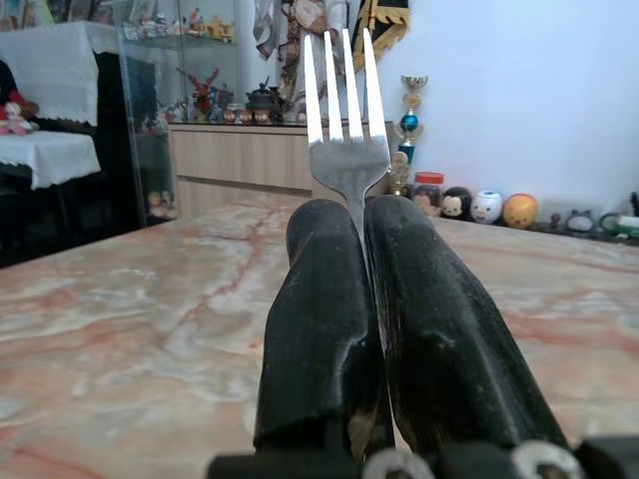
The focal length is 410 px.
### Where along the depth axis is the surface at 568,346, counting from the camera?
40 centimetres, roughly.

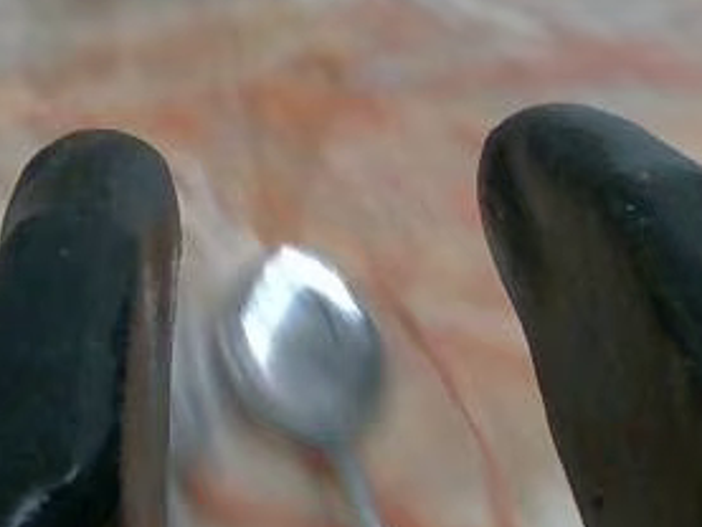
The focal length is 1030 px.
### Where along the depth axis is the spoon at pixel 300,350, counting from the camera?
27 centimetres, roughly.

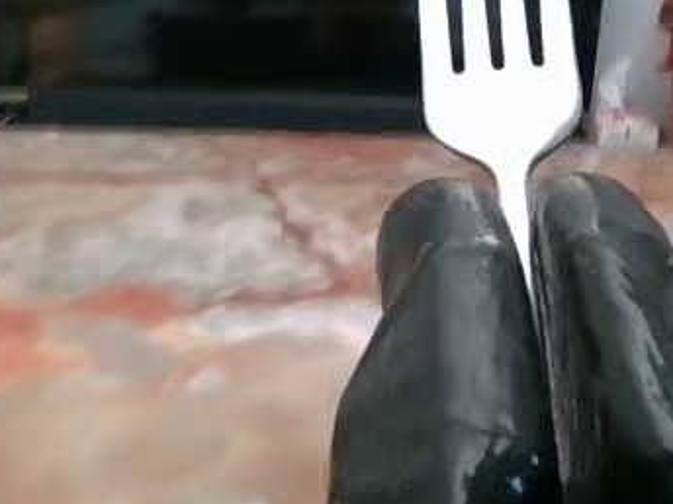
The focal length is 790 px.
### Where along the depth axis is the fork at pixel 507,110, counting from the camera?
11 centimetres, roughly.

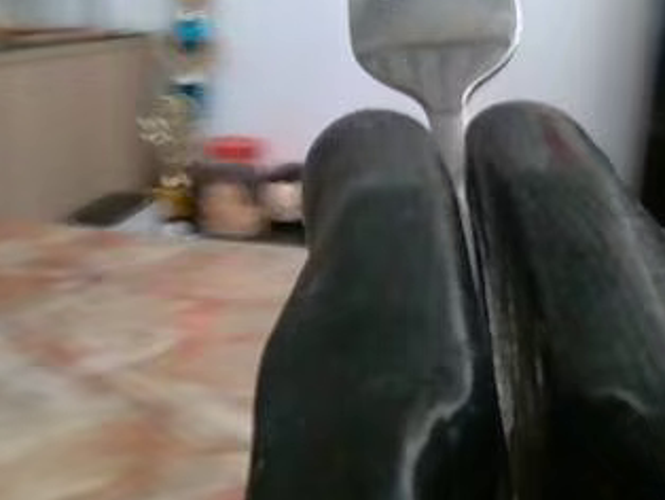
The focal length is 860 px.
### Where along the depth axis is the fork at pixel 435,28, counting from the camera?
11 centimetres, roughly.

